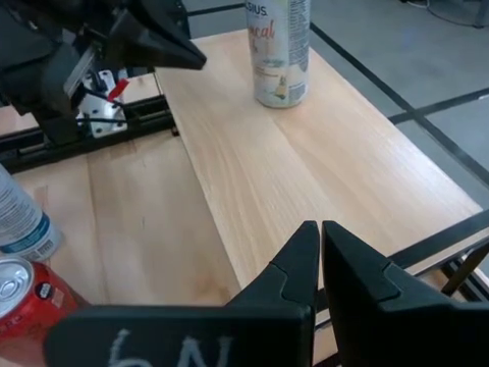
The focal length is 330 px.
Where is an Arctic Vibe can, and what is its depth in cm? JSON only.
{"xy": [278, 16], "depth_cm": 26.7}
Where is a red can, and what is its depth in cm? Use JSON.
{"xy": [22, 297], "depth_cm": 23.4}
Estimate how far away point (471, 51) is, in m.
2.460
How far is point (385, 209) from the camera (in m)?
0.259
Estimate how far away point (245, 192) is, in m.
0.269
